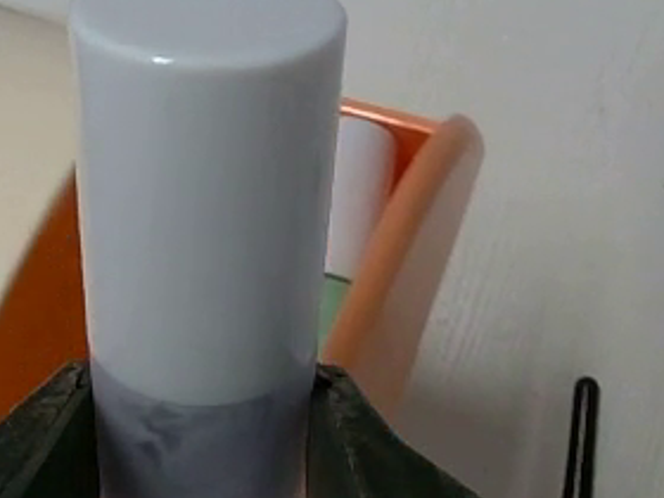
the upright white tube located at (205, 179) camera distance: 94 mm
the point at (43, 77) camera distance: 246 mm
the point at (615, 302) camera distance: 435 mm
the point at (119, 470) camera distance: 125 mm
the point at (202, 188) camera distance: 95 mm
